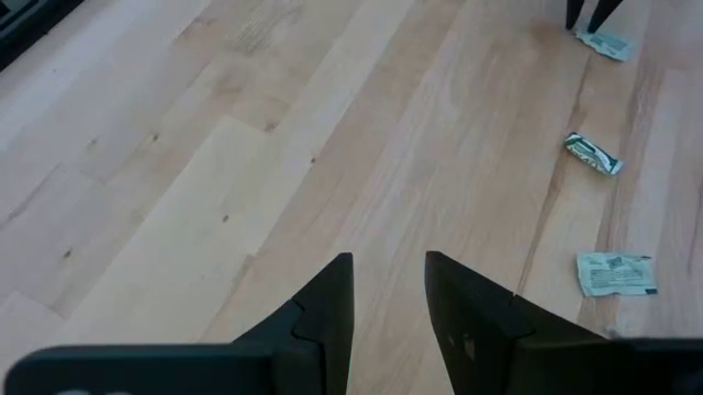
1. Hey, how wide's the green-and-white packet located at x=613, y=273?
Roughly 3.1 centimetres.
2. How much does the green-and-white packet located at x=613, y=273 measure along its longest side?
Roughly 6.0 centimetres.
